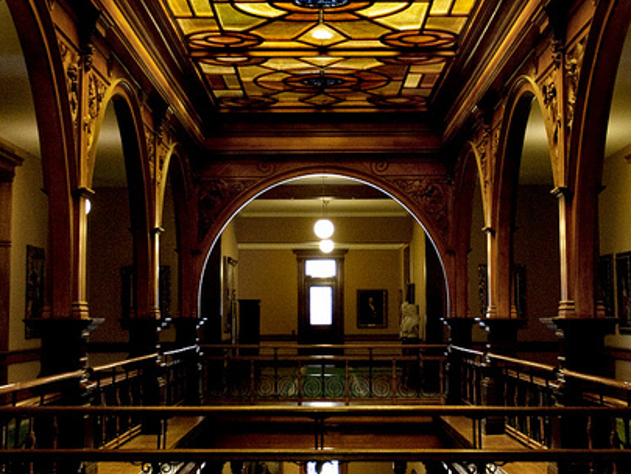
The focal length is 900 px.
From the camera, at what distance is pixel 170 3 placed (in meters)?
8.48

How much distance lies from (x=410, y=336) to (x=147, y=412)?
45.3 ft

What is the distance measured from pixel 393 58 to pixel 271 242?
1455 cm

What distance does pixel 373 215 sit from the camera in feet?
80.0

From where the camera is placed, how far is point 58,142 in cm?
698

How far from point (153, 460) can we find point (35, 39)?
12.7 feet

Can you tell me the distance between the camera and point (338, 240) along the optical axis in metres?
24.4

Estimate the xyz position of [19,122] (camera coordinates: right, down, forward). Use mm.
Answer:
(-3967, -1534, 11985)

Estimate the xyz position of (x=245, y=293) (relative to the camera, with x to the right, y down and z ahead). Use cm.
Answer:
(-199, 161, 2561)

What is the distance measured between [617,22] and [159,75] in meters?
5.21

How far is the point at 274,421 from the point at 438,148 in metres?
4.78

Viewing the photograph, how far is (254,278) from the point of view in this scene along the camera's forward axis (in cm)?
2584

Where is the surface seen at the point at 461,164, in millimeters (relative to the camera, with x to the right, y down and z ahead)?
(2177, -1076, 13285)

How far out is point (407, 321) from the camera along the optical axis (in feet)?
58.7

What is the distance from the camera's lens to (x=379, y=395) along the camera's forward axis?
46.5 ft

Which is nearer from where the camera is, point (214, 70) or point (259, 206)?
point (214, 70)

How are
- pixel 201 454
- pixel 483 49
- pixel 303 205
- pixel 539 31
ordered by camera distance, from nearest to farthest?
pixel 201 454 → pixel 539 31 → pixel 483 49 → pixel 303 205

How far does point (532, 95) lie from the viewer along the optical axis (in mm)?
8996

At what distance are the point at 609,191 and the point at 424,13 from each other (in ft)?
23.3

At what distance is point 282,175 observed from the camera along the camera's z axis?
14089mm

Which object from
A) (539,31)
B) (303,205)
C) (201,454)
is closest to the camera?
(201,454)

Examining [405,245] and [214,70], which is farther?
[405,245]

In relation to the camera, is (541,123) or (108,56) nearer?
(108,56)
